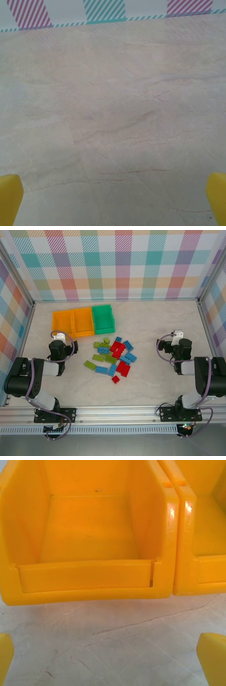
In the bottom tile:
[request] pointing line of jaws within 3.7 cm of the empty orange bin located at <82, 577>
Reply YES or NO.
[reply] YES
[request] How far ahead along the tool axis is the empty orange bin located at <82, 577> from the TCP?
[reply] 4.3 cm
